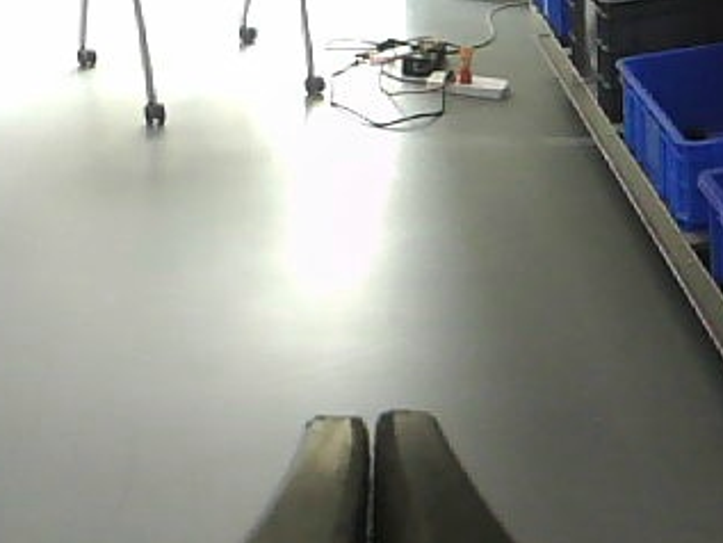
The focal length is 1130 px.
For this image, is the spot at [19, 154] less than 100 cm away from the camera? no
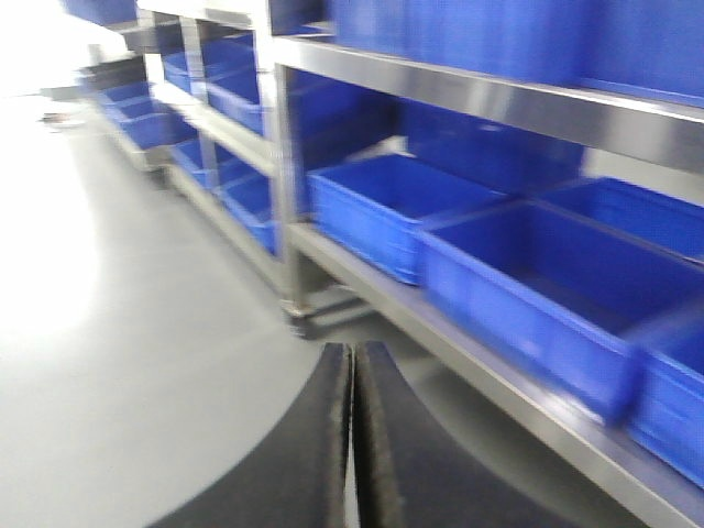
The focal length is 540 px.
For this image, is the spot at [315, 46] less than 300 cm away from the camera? yes
